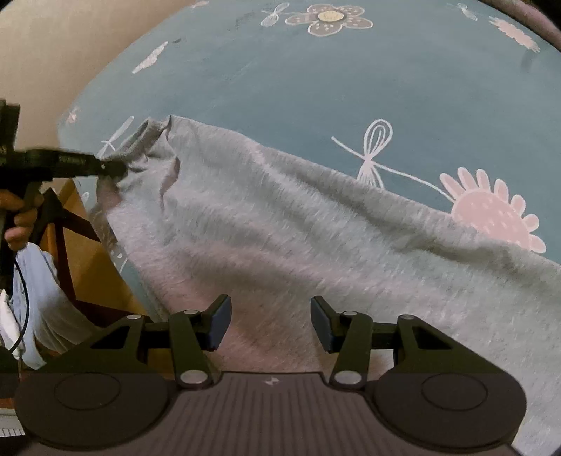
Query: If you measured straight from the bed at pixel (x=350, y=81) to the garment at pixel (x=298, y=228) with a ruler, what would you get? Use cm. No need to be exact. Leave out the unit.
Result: 22
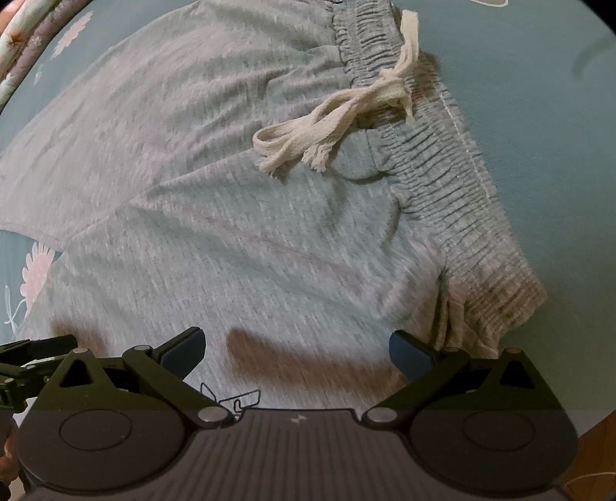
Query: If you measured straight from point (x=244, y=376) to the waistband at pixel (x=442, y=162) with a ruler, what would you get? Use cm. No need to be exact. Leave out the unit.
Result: 18
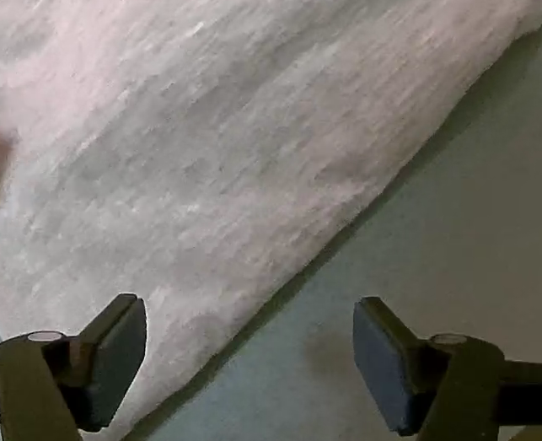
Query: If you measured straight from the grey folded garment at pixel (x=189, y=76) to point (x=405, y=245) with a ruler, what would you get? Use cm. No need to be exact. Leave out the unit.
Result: 10
